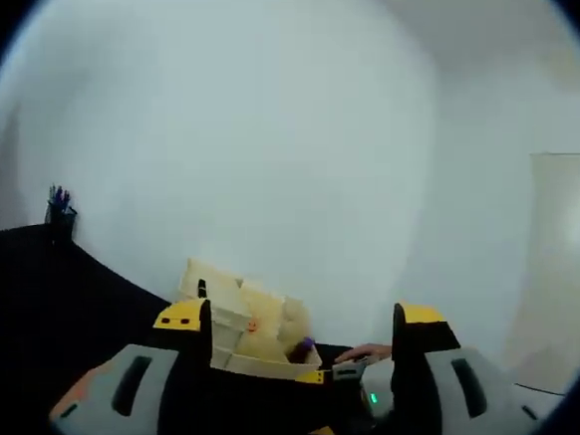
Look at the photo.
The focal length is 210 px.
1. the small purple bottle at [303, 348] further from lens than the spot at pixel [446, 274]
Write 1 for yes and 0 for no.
0
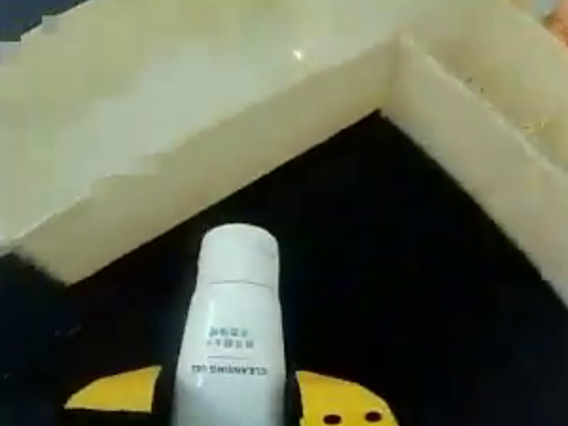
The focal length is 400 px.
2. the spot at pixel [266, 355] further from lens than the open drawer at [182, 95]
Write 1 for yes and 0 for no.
0
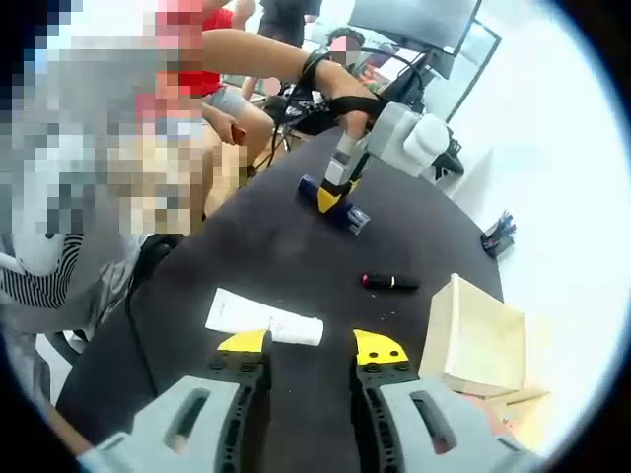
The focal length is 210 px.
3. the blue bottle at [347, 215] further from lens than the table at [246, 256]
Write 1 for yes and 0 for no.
1
